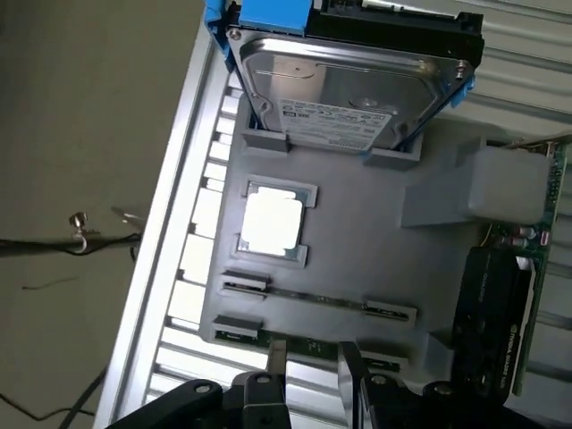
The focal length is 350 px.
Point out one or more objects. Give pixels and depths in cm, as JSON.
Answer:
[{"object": "grey holder tray", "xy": [357, 222], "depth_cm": 27.7}, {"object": "hard drive", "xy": [349, 90], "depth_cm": 16.4}, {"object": "ram", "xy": [239, 336], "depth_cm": 25.8}, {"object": "upright graphics card", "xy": [500, 313], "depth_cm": 20.2}, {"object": "processor chip", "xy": [273, 221], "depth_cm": 26.8}]

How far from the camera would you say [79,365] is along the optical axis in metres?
1.14

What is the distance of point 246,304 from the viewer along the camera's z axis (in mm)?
279

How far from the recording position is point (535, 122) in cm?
28.3

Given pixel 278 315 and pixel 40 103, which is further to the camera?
pixel 40 103

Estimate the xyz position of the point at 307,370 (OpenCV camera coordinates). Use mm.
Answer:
(17, 122, 282)

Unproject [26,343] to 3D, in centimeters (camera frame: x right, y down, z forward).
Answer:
(-86.6, 41.8, 116.3)

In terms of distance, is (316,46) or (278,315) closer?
(316,46)

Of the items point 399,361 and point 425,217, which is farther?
point 399,361

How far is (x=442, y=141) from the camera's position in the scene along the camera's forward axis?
27.7cm

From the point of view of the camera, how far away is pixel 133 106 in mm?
1192

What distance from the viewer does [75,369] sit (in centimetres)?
114.2

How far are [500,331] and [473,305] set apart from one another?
0.03 metres

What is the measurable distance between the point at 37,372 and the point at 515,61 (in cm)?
147.8

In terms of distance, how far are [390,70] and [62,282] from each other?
131.7 centimetres

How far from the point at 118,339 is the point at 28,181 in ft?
3.98

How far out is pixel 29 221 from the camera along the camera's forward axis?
3.937 feet

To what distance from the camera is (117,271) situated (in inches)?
45.15
